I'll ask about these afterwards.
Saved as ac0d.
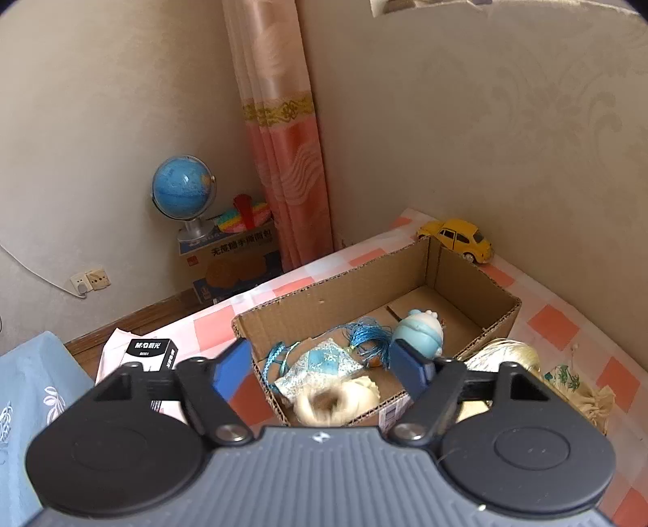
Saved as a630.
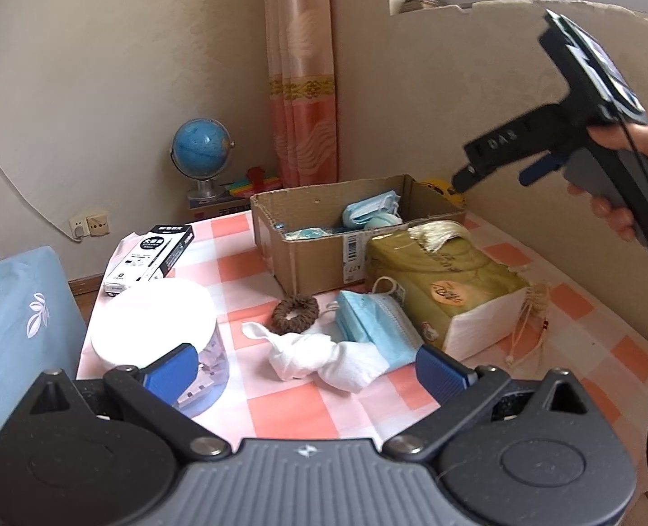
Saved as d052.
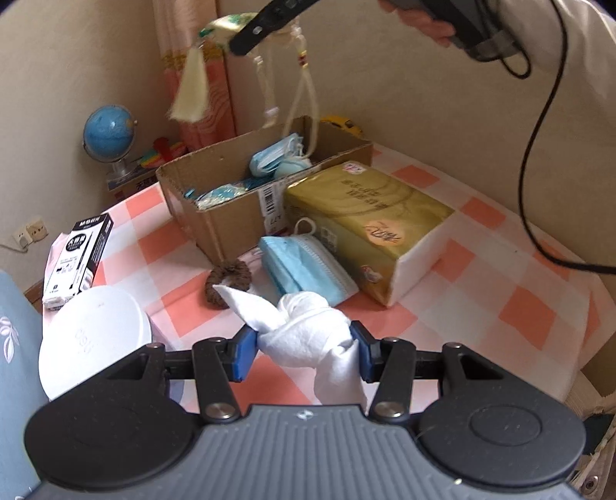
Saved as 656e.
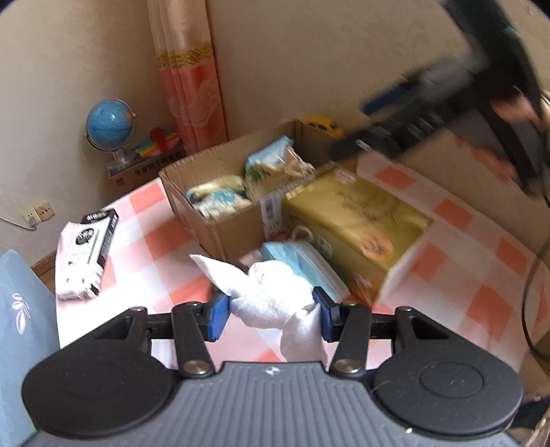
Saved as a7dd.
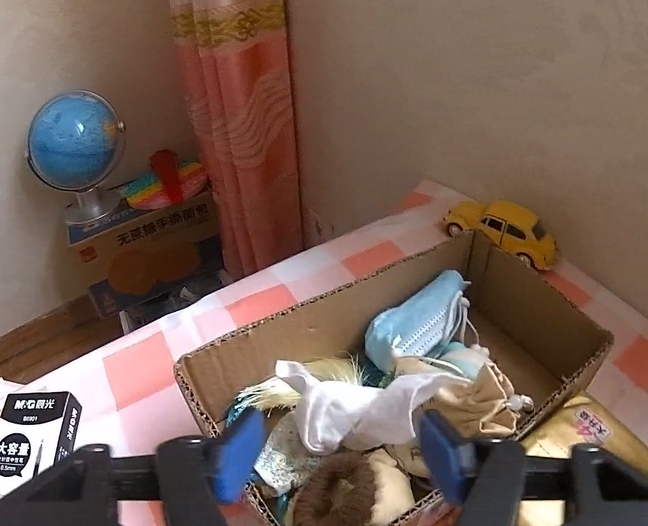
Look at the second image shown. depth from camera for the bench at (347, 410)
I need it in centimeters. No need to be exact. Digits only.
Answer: 23
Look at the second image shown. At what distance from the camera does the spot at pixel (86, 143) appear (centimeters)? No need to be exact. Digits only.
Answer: 96
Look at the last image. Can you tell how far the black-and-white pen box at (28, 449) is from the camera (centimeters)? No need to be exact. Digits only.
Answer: 24
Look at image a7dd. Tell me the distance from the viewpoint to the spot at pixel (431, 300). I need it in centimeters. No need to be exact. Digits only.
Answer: 29
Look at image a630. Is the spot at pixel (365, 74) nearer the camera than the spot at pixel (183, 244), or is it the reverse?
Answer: spot at pixel (183, 244)
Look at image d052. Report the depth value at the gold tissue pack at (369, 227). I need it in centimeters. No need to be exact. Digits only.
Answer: 21
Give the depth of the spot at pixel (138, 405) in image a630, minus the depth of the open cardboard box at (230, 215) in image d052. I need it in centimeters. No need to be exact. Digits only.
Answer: -18
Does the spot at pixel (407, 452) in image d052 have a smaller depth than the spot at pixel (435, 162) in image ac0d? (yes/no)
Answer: yes
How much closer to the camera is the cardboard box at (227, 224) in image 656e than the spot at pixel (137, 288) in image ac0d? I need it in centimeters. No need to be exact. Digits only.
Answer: 85
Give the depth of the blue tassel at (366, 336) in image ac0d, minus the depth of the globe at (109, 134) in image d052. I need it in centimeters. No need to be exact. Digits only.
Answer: -44
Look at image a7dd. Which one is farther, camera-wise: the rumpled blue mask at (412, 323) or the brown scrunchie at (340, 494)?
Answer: rumpled blue mask
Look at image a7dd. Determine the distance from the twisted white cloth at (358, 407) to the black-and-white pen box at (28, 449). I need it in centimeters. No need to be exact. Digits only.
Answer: 23
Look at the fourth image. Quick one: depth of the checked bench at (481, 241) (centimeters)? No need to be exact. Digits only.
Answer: 26
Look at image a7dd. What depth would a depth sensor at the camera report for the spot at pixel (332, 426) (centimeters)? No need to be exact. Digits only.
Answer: 21
